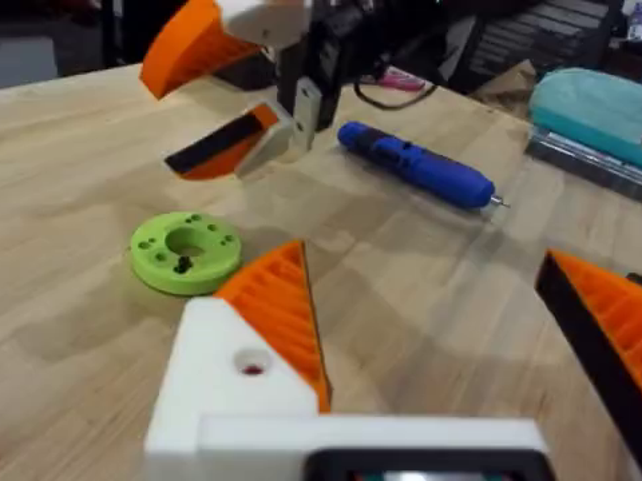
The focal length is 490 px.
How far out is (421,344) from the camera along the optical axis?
392 millimetres

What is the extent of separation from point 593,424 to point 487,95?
133.2cm

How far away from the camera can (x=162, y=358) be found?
327 millimetres

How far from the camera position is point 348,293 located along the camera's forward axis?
1.382 feet

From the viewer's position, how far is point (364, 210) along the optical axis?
535mm

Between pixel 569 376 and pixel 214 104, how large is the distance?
53.0 cm

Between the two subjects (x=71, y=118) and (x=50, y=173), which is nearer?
(x=50, y=173)

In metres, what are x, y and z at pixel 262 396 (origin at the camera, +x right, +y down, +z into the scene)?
(-0.012, 0.031, 0.098)

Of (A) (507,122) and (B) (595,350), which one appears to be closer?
(B) (595,350)

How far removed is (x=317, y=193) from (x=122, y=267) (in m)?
0.232

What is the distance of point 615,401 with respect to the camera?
0.128 metres

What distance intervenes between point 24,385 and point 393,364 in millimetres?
247

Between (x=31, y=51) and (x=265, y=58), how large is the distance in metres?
1.063

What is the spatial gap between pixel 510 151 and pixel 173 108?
50.7 cm

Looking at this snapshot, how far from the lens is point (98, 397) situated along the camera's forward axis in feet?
0.969

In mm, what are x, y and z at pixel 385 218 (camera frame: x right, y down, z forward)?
(71, -24, 532)

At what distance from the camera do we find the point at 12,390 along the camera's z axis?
0.286 meters

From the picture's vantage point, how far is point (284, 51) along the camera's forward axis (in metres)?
0.325

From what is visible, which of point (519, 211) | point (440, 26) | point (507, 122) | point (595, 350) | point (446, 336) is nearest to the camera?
point (595, 350)

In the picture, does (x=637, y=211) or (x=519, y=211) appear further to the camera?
(x=637, y=211)

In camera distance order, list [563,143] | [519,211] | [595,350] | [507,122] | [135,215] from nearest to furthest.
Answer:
[595,350]
[135,215]
[519,211]
[563,143]
[507,122]

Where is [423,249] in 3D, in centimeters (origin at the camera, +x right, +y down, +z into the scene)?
(10.5, 0.9, 50.1)

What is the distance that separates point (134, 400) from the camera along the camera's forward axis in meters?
0.299
